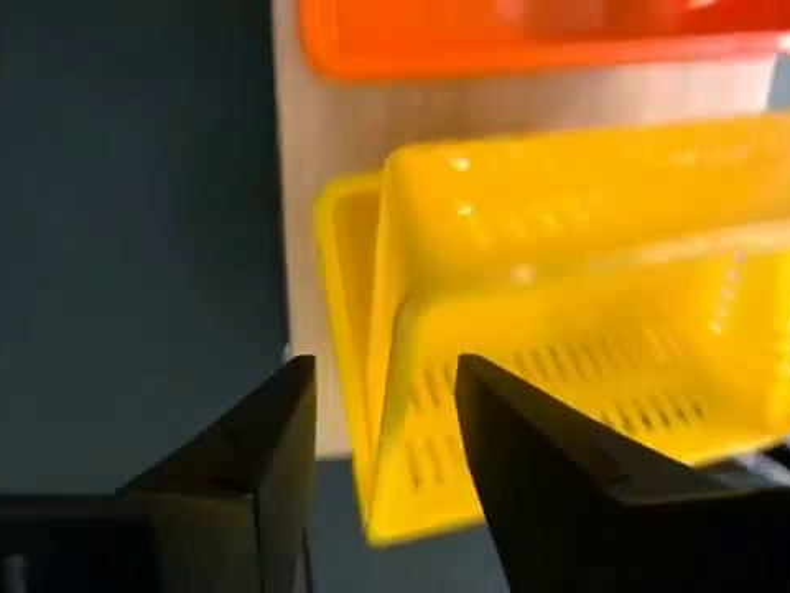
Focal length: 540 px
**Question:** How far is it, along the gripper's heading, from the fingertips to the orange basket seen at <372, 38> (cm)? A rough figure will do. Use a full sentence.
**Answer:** The fingertips would draw even with the orange basket seen at <372, 38> after a forward move of 12 centimetres.

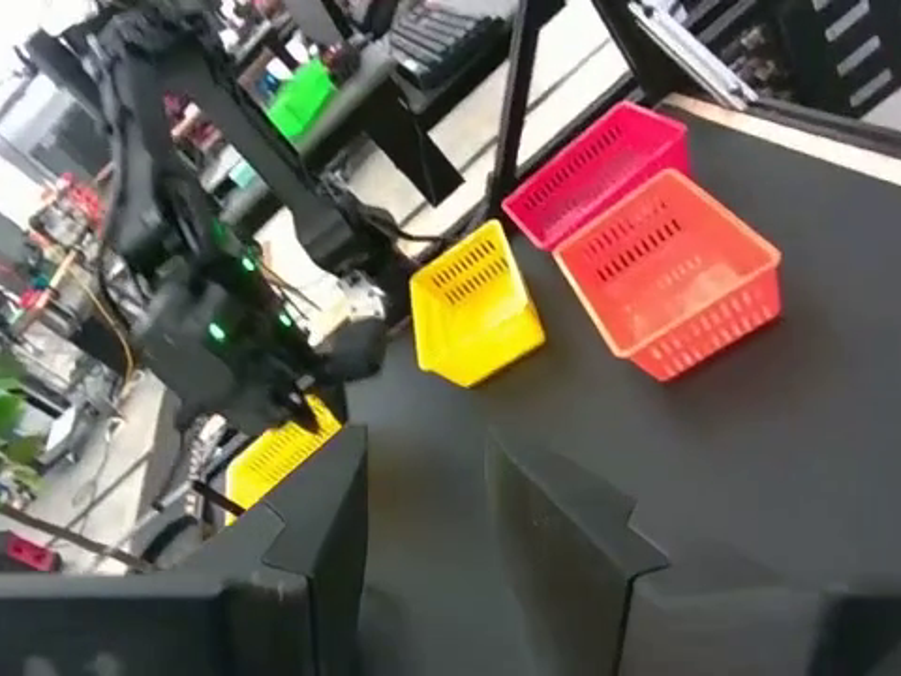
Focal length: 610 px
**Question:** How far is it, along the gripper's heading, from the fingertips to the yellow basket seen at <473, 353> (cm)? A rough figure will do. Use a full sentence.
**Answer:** The fingertips would draw even with the yellow basket seen at <473, 353> after a forward move of 41 centimetres.

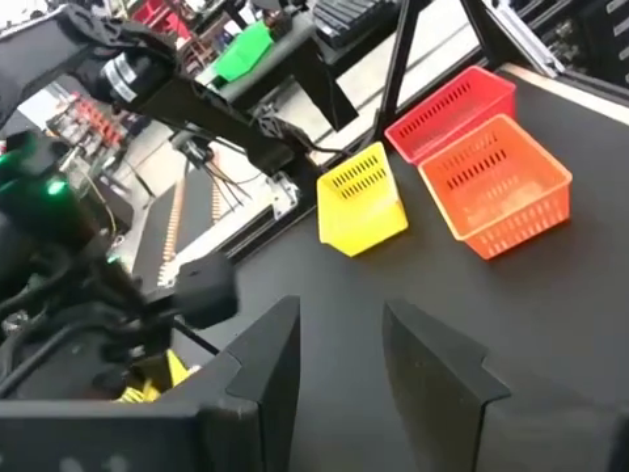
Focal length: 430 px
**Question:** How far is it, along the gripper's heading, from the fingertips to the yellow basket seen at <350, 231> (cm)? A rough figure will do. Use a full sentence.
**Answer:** The fingertips would draw even with the yellow basket seen at <350, 231> after a forward move of 42 centimetres.

